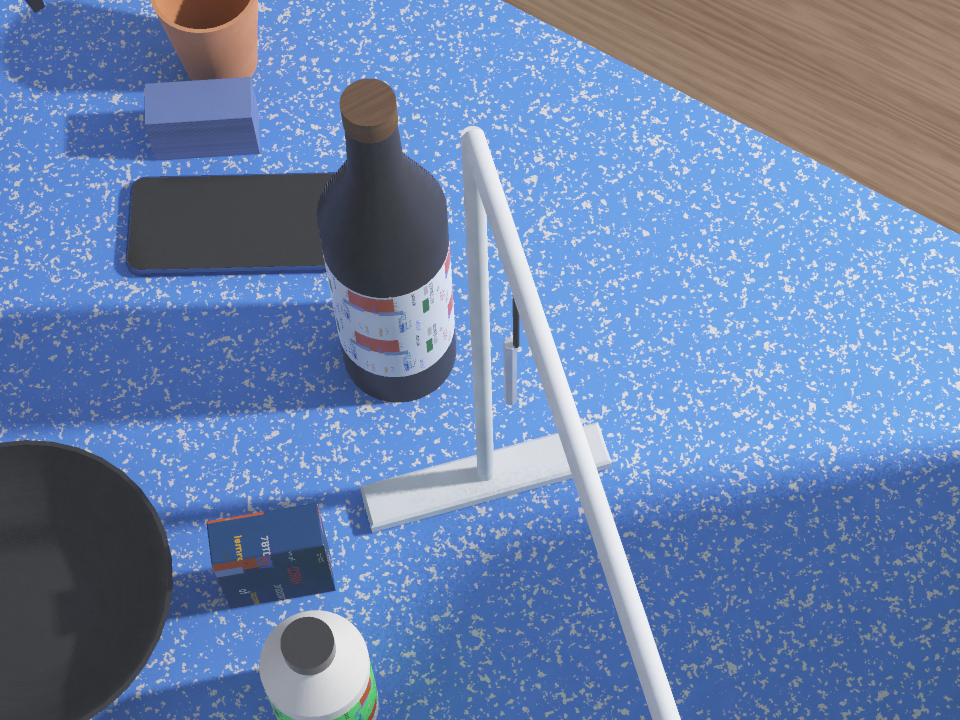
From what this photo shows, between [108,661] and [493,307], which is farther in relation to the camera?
[493,307]

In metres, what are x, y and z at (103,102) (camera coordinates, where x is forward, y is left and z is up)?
(1.369, 0.269, 0.184)

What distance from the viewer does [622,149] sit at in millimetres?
1345

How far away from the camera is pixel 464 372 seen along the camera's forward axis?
1.272 metres

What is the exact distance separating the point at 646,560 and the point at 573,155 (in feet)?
0.994

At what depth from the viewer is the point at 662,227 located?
51.86 inches

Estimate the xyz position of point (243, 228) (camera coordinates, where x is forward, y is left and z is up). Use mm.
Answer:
(1313, 162, 90)

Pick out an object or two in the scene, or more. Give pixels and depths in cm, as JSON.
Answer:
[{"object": "box", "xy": [271, 555], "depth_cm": 113.2}, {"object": "block", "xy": [202, 118], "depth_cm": 130.6}]

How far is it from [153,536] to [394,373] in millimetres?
183

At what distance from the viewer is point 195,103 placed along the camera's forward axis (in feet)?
4.302

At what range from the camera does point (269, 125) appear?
1359 millimetres

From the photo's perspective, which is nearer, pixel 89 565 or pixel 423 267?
pixel 423 267

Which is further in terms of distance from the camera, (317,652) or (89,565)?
(89,565)

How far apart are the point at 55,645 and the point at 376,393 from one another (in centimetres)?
25.9

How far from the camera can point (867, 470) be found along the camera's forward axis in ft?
4.059

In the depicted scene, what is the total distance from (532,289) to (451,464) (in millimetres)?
420

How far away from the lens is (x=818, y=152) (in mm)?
2281

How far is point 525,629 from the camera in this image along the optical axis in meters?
1.195
